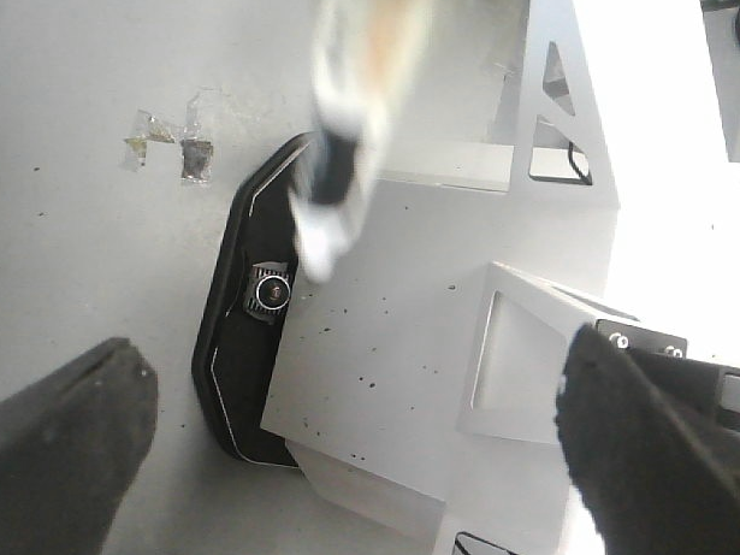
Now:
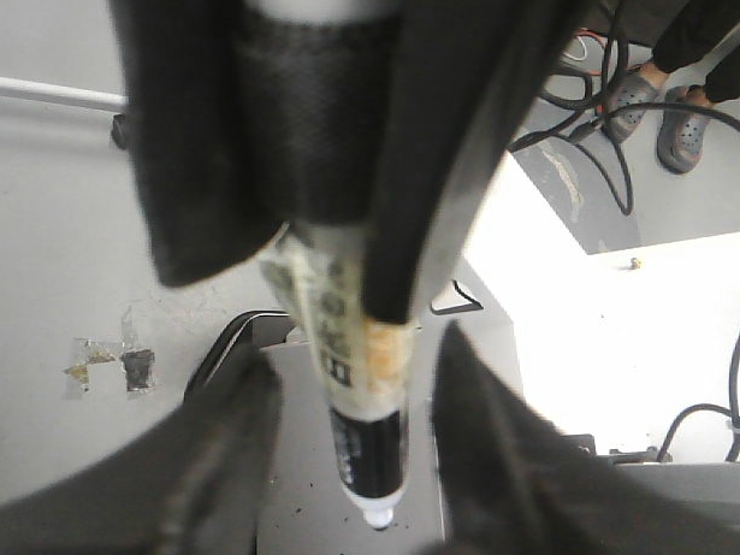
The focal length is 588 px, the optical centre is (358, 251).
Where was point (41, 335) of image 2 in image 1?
[107, 97]
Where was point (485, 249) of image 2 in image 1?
[627, 119]
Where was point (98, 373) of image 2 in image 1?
[156, 152]
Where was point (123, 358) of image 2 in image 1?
[183, 143]
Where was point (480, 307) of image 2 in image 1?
[589, 183]
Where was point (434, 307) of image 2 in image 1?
[534, 172]
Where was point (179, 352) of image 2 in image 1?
[238, 153]
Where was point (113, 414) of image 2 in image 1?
[164, 195]
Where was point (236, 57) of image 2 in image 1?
moved
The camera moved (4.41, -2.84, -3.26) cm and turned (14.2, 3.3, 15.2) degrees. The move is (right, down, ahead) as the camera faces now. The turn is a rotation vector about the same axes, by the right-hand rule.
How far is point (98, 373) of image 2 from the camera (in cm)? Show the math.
Same point in image 1: (156, 152)
Lens distortion: small
Corrected for the turn = (156, 152) rotated by (-14.2, -3.3, -15.2) degrees = (117, 359)
Disparity in x = 117 - 98 = 19 px
Pixels from centre = 117 - 358 = -241 px
Depth = (focal length * move right - pixels from centre * move ahead) / disparity = (588 * 4.41 - (-241) * (-3.26)) / 19 = (2593.08 - 785.66) / 19 = 1807.42 / 19 = 95.1 cm
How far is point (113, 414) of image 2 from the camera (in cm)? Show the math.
Same point in image 1: (164, 195)
Lens distortion: small
Corrected for the turn = (164, 195) rotated by (-14.2, -3.3, -15.2) degrees = (133, 400)
Disparity in x = 133 - 113 = 20 px
Pixels from centre = 133 - 358 = -225 px
Depth = (focal length * move right - pixels from centre * move ahead) / disparity = (588 * 4.41 - (-225) * (-3.26)) / 20 = (2593.08 - 733.5) / 20 = 1859.58 / 20 = 93.0 cm
